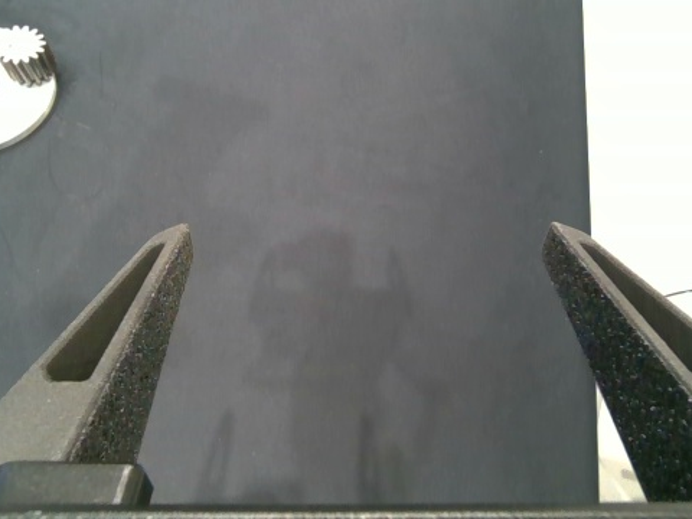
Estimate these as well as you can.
Width-wise, the gear at (x=22, y=51) comes in at 4 centimeters.
Seen from the camera, the gear at (x=22, y=51) lies at a depth of 39 centimeters.
